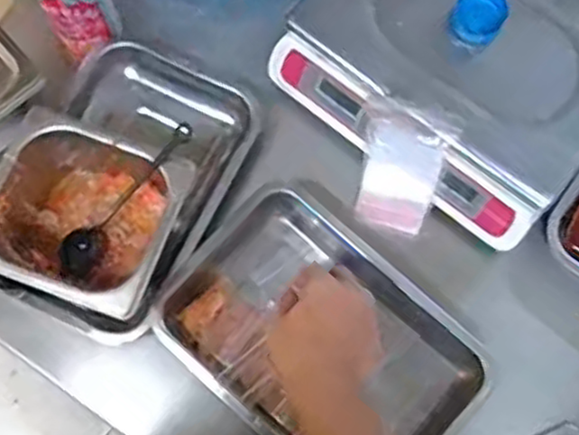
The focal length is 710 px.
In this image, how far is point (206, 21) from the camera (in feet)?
2.87

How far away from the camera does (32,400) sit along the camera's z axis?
5.059 feet

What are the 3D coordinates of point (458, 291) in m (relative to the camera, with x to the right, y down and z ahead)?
(0.183, 0.080, 0.767)

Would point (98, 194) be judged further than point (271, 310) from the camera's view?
Yes

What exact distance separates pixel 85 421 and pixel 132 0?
3.250 ft

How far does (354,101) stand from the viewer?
733mm

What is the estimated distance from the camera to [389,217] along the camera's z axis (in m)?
0.76

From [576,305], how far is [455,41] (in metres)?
0.30

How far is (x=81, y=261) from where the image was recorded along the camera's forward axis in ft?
2.40

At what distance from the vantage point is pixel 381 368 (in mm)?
723

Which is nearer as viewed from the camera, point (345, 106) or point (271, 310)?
point (271, 310)

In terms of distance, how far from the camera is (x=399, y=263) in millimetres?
782

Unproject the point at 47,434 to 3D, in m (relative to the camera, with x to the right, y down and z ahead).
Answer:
(-0.510, 0.457, 1.523)

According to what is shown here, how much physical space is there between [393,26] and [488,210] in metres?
0.21

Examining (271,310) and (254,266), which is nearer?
(271,310)

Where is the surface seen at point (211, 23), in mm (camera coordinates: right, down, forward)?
(-95, -237, 875)

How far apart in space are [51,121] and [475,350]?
478 millimetres

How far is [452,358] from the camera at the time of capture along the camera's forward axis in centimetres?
72.9

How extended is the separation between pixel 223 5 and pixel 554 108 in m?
0.40

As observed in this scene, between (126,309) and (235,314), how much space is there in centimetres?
11.2

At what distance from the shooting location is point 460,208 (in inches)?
29.24
